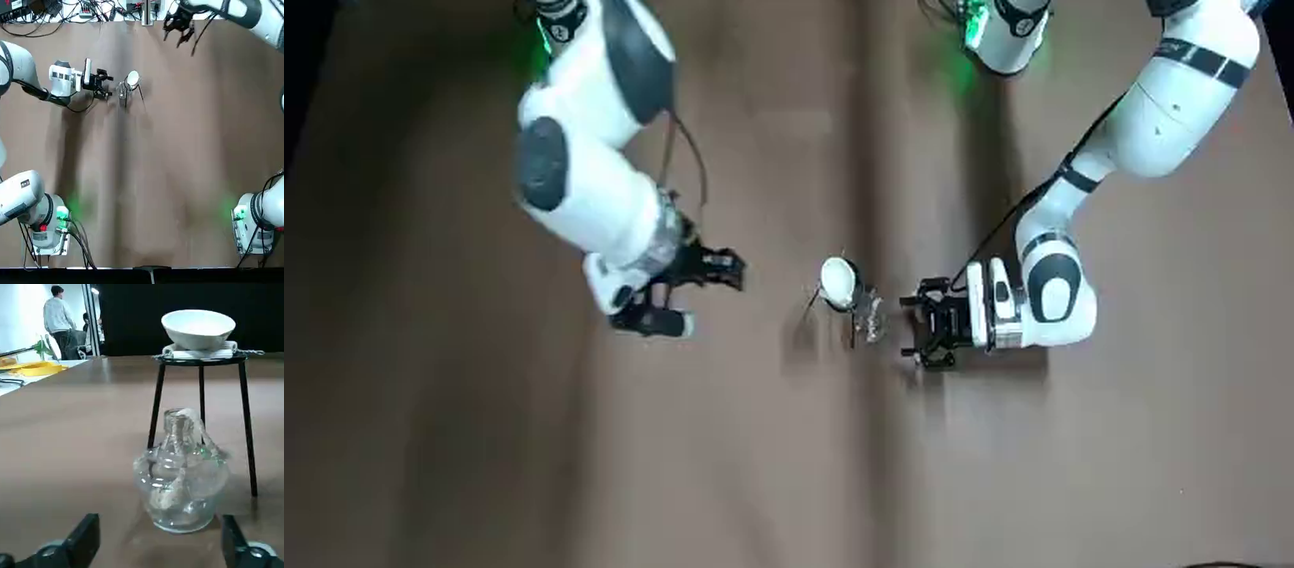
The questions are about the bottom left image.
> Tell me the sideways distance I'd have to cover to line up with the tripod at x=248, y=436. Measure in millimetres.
73 mm to the right.
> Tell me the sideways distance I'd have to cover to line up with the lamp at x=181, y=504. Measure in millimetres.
13 mm to the right.
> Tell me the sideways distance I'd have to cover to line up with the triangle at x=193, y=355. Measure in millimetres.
22 mm to the right.
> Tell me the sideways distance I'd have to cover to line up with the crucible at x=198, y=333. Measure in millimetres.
26 mm to the right.
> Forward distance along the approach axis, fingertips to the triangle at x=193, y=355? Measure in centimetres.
6.4 cm.
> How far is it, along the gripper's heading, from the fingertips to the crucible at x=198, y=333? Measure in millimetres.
61 mm.
